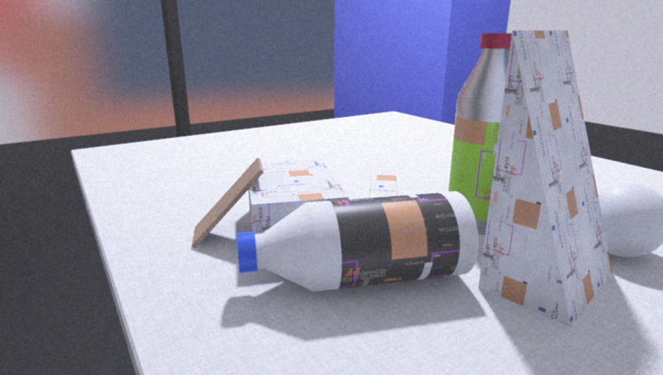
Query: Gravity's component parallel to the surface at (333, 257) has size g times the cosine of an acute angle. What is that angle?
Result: 12 degrees
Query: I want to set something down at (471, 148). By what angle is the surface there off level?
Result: 90 degrees
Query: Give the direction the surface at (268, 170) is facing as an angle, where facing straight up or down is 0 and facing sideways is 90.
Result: 0 degrees
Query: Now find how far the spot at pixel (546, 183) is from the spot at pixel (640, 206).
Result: 128 millimeters
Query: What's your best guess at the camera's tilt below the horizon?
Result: 20 degrees
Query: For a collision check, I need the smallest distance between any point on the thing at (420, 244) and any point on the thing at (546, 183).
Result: 6 millimeters
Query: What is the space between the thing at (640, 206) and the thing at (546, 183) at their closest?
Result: 10 millimeters
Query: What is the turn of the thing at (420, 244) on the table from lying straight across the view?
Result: 12 degrees
